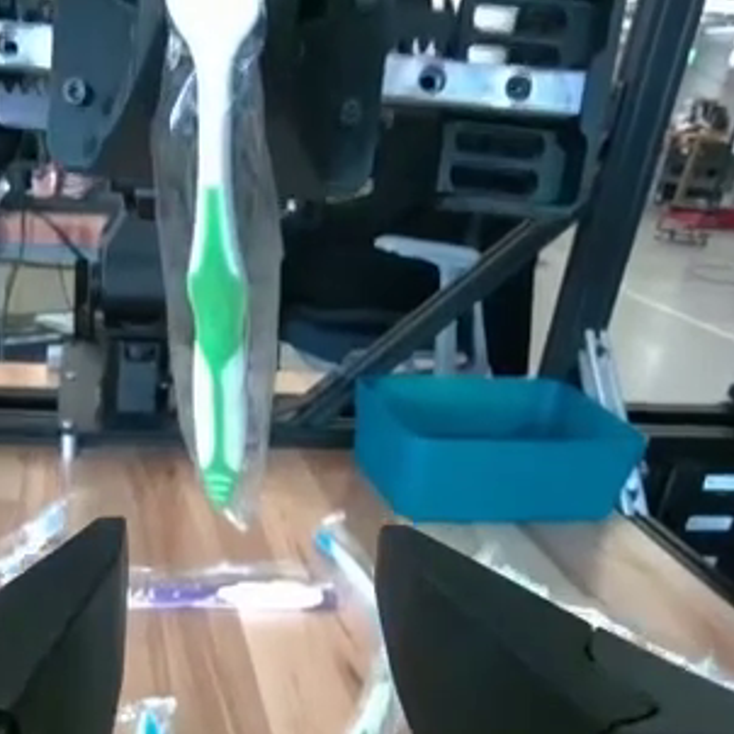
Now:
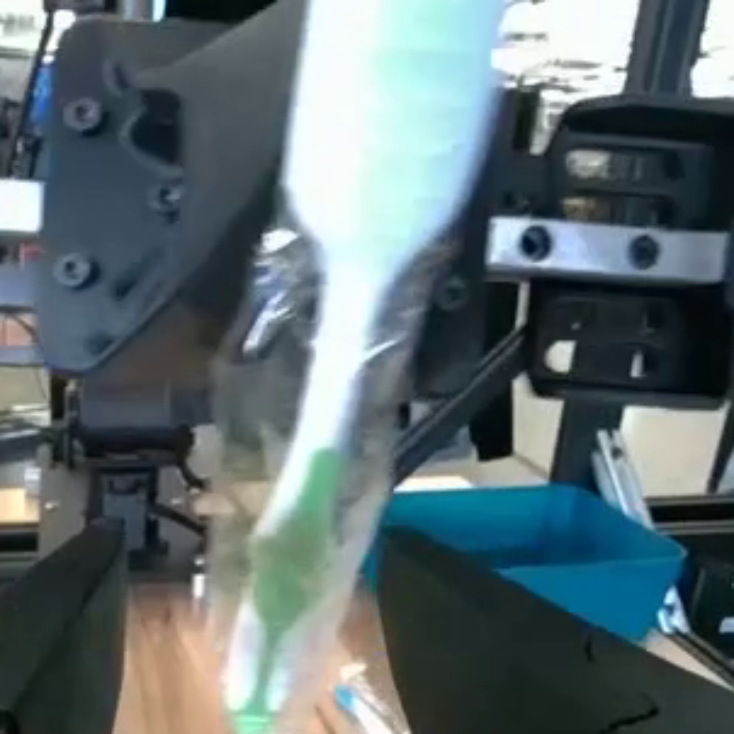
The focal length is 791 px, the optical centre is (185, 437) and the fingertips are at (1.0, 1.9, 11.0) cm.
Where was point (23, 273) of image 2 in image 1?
[41, 99]
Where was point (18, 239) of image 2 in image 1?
[38, 74]
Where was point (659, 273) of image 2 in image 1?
[530, 106]
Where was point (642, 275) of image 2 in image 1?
[517, 108]
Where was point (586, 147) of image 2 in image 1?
[493, 2]
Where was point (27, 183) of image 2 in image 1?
[44, 27]
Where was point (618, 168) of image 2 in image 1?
[517, 22]
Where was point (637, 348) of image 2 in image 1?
[521, 172]
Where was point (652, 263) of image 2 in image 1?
[525, 97]
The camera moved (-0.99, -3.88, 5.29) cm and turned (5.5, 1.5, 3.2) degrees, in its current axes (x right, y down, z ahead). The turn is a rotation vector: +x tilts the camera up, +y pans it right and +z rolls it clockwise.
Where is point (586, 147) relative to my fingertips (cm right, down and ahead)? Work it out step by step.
In image 1: (493, 2)
Lens distortion: small
With the camera's turn undone = (493, 2) rotated by (-5.5, -1.5, -3.2) degrees = (434, 85)
Parallax in x = 434 - 586 = -152 px
Pixels from centre = 434 - 185 = 249 px
Depth = (focal length * move right - pixels from centre * move ahead) / parallax = (791 * (-0.99) - 249 * 5.29) / (-152) = (-783.09 - 1317.21) / (-152) = -2100.3 / (-152) = 13.8 cm
Right of the camera = (x - centre x) * depth / focal length = (586 - 185) * 13.8 / 791 = 7.0 cm
Down from the camera = (y - centre y) * depth / focal length = (147 - 437) * 13.8 / 791 = -5.1 cm
From the fingertips = (right, down, depth) - fingertips = (7.0, -5.1, 13.8) - (1.0, 1.9, 11.0) = (6.0, -7.0, 2.8) cm
Is that point where the fingertips would close? no
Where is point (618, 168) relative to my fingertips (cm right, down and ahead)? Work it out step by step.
In image 1: (517, 22)
Lens distortion: small
With the camera's turn undone = (517, 22) rotated by (-5.5, -1.5, -3.2) degrees = (459, 102)
Parallax in x = 459 - 618 = -159 px
Pixels from centre = 459 - 185 = 274 px
Depth = (focal length * move right - pixels from centre * move ahead) / parallax = (791 * (-0.99) - 274 * 5.29) / (-159) = (-783.09 - 1449.46) / (-159) = -2232.55 / (-159) = 14.0 cm
Right of the camera = (x - centre x) * depth / focal length = (618 - 185) * 14.0 / 791 = 7.7 cm
Down from the camera = (y - centre y) * depth / focal length = (168 - 437) * 14.0 / 791 = -4.8 cm
From the fingertips = (right, down, depth) - fingertips = (7.7, -4.8, 14.0) - (1.0, 1.9, 11.0) = (6.7, -6.7, 3.0) cm
Is that point where the fingertips would close? no
